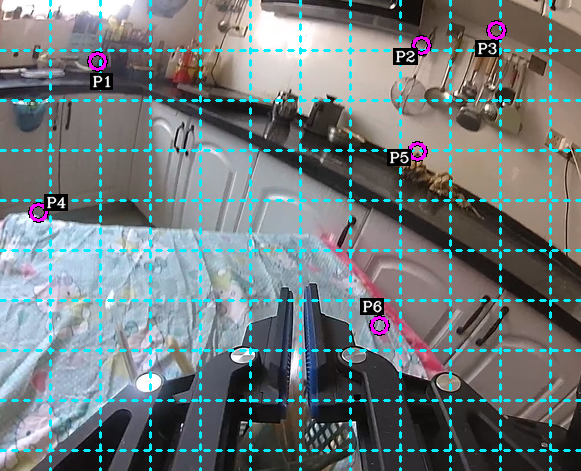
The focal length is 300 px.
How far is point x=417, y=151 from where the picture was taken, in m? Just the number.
1.114
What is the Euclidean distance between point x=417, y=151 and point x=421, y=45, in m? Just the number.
0.468
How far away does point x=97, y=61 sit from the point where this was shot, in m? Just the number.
1.278
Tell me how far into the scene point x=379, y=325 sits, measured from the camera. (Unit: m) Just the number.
0.522
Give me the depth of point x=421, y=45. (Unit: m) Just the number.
0.975
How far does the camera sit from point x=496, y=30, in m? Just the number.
0.768
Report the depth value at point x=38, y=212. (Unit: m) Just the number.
1.062
